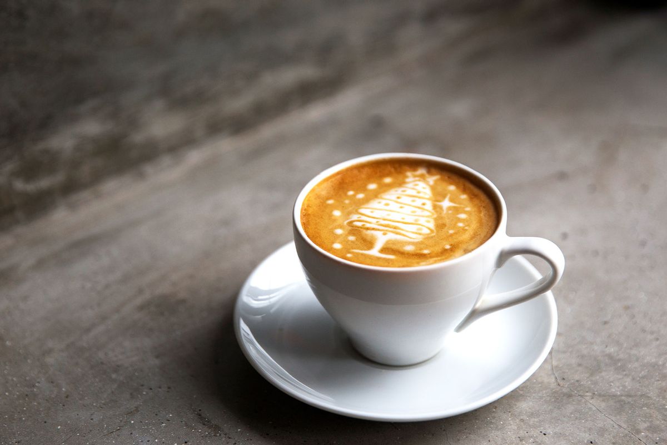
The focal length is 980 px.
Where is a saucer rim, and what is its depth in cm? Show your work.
Location: (401, 417)
Edge pixels: (244, 355), (543, 361)
Span in the image = sqrt((543 - 244)^2 + (361 - 355)^2) = 299 px
Actual span: about 12.9 cm
Depth = focal length * actual span / span in the image = 980 * 12.9 / 299 = 42.3 cm
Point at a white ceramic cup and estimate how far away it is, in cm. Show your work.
Location: (417, 291)
Edge pixels: (314, 295), (563, 265)
Span in the image = sqrt((563 - 314)^2 + (295 - 265)^2) = 251 px
Actual span: about 10.8 cm
Depth = focal length * actual span / span in the image = 980 * 10.8 / 251 = 42.2 cm
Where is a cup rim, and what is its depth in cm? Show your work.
Location: (390, 156)
Edge pixels: (292, 210), (506, 212)
Span in the image = sqrt((506 - 292)^2 + (212 - 210)^2) = 214 px
Actual span: about 9.9 cm
Depth = focal length * actual span / span in the image = 980 * 9.9 / 214 = 45.3 cm
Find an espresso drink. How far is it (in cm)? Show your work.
Location: (398, 213)
Edge pixels: (300, 213), (497, 214)
Span in the image = sqrt((497 - 300)^2 + (214 - 213)^2) = 197 px
Actual span: about 9.0 cm
Depth = focal length * actual span / span in the image = 980 * 9.0 / 197 = 44.8 cm
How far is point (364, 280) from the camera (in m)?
0.412
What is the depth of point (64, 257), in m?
0.580
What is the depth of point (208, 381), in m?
0.474
